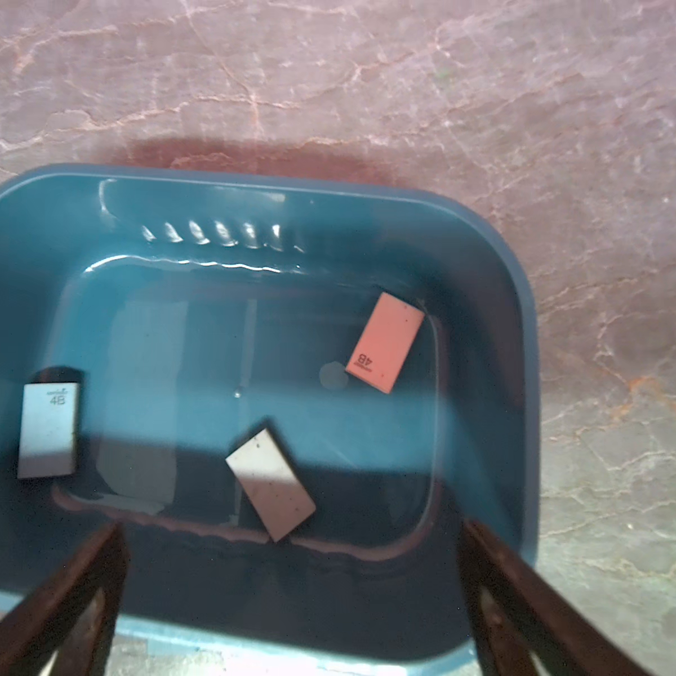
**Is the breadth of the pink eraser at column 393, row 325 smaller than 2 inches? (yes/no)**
yes

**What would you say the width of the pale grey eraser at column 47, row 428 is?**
1.0 inches

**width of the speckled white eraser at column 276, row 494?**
1.0 inches

